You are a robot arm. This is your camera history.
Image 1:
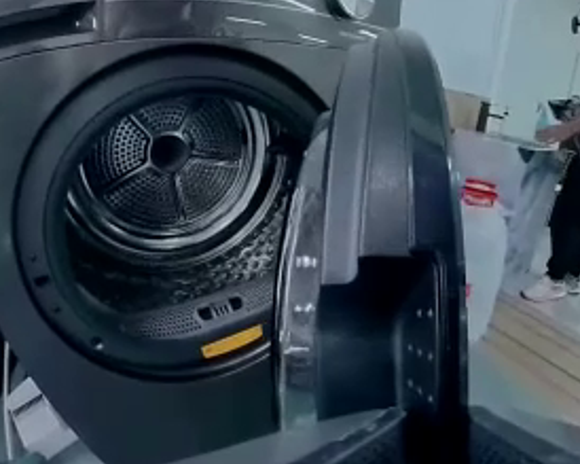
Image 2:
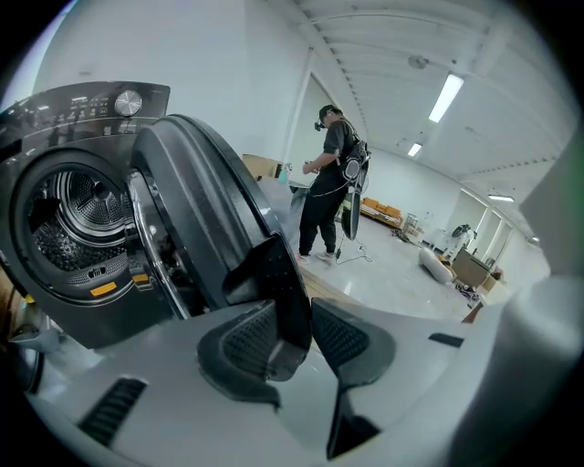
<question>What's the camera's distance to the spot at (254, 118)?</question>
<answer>Around 104.4 cm.</answer>
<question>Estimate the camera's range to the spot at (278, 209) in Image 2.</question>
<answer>Around 133.0 cm.</answer>
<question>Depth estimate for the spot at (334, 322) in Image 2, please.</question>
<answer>Around 7.3 cm.</answer>
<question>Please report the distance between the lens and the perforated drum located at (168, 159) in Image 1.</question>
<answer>Around 83.3 cm.</answer>
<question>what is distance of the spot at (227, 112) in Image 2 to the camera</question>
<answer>Around 84.1 cm.</answer>
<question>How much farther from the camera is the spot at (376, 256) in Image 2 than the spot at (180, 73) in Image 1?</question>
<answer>177.9 cm.</answer>
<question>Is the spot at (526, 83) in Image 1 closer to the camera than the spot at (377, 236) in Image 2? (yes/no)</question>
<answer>Yes.</answer>
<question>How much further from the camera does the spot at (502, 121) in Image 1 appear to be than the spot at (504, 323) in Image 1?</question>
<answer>Around 53.6 cm.</answer>
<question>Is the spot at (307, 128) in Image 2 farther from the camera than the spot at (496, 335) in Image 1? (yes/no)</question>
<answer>Yes.</answer>
